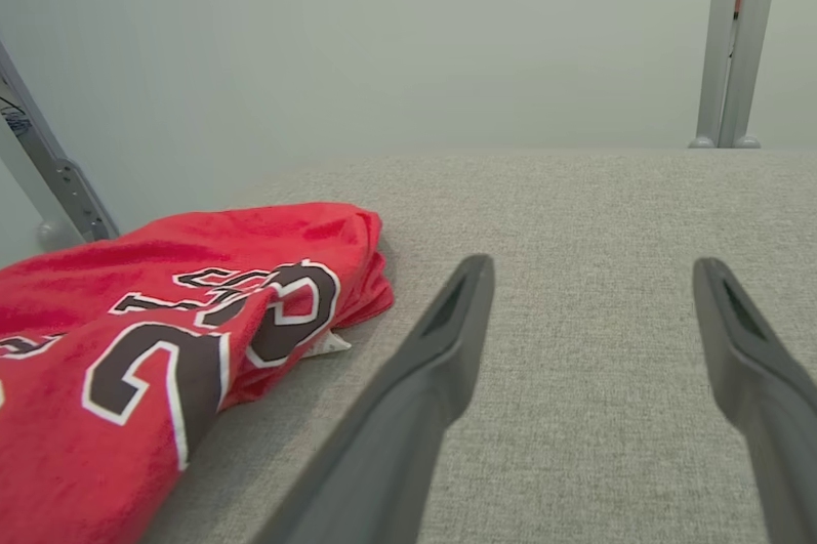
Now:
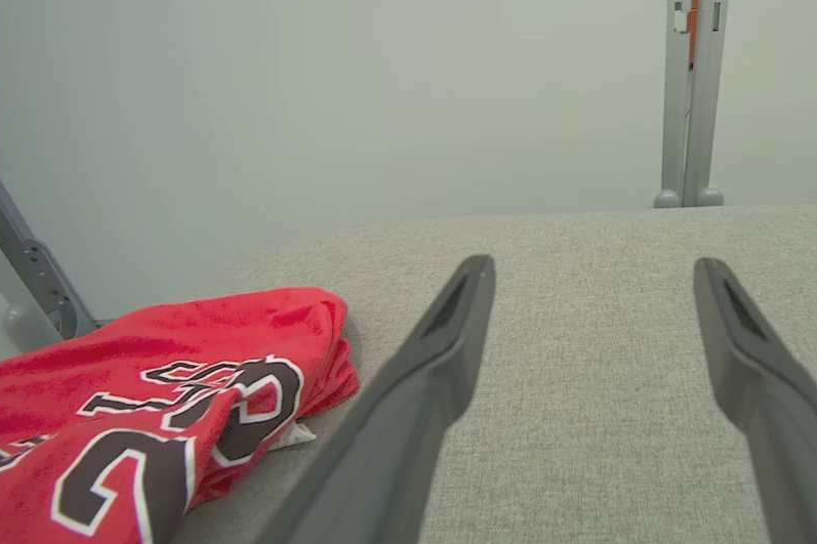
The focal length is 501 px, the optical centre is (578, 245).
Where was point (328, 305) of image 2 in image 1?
[364, 217]
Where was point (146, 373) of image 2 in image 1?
[177, 277]
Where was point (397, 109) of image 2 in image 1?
[428, 36]
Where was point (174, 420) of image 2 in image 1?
[208, 318]
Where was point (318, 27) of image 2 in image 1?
out of view
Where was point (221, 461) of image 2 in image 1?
[256, 361]
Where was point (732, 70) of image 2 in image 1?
[783, 8]
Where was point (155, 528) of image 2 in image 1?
[188, 421]
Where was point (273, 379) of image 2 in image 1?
[309, 282]
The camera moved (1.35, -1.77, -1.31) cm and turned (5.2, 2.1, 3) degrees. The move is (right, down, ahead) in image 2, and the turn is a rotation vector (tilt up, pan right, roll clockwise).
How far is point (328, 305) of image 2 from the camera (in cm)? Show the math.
Match in image 1: (364, 217)
Lens distortion: small
With the camera's turn undone = (364, 217) rotated by (-5.2, -2.1, -3) degrees = (342, 274)
Parallax in y = 274 - 305 = -31 px
Pixels from centre = 274 - 245 = 29 px
Depth = (focal length * move down - pixels from centre * move ahead) / parallax = (501 * (-1.77) - 29 * (-1.31)) / (-31) = (-886.77 - (-37.99)) / (-31) = -848.78 / (-31) = 27.4 cm
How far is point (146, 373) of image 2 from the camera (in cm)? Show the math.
Match in image 1: (177, 277)
Lens distortion: too large to triangulate
Depth by eye: about 25.3 cm
